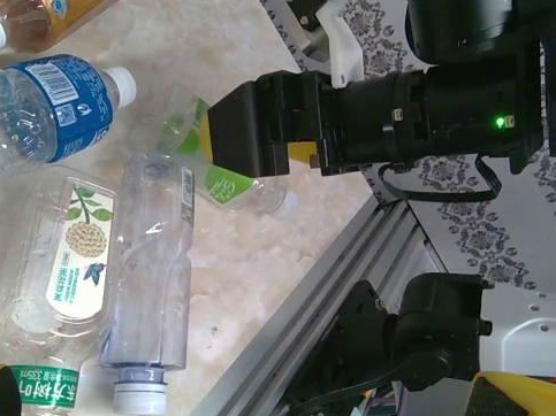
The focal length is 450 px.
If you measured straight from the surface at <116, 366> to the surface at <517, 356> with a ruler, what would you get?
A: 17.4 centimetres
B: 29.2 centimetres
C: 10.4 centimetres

B

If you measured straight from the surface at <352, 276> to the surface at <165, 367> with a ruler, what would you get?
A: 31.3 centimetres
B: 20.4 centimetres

A

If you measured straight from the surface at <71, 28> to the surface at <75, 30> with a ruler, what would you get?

1.1 centimetres

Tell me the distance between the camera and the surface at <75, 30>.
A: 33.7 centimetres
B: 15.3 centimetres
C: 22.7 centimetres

A

